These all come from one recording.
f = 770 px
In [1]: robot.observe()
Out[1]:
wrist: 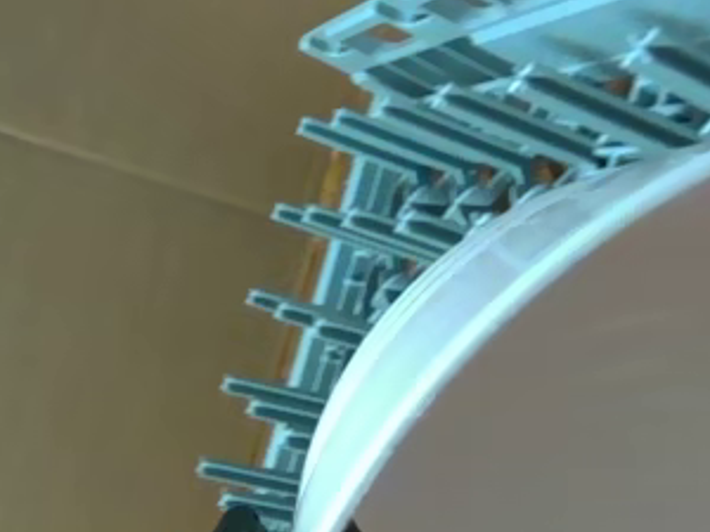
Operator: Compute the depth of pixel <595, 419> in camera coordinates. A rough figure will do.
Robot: 13cm.
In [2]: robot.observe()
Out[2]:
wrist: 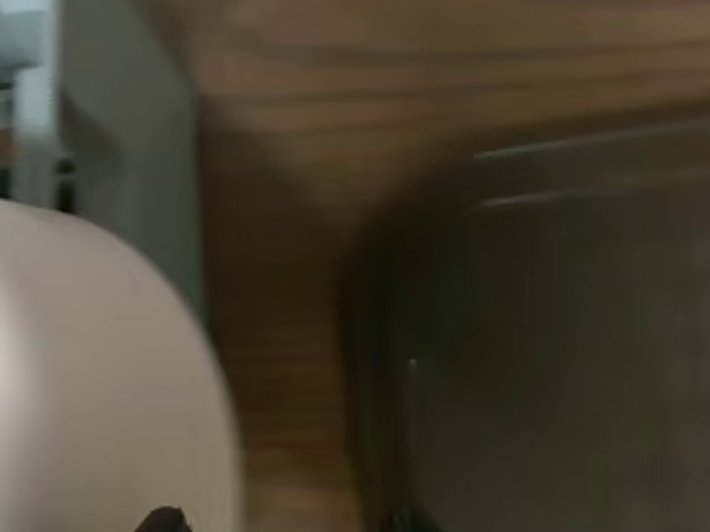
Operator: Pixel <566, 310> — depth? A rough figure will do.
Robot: 23cm.
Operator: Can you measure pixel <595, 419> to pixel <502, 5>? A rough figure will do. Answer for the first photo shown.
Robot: 26cm.
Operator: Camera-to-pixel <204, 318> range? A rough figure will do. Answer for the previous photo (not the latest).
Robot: 61cm.
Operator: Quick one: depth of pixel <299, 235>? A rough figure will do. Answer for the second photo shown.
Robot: 25cm.
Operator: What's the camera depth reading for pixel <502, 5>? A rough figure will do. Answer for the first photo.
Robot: 34cm.
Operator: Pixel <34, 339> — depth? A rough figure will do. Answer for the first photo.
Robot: 56cm.
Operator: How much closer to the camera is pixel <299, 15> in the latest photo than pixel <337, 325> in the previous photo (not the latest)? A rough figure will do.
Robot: 19cm.
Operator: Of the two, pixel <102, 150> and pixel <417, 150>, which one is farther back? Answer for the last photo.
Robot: Pixel <417, 150>.
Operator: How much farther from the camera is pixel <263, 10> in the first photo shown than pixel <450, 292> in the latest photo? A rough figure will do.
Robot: 37cm.
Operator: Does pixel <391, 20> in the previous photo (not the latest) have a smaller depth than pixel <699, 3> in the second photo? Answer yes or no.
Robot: No.
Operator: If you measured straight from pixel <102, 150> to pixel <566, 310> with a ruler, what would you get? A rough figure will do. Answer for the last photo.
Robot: 14cm.
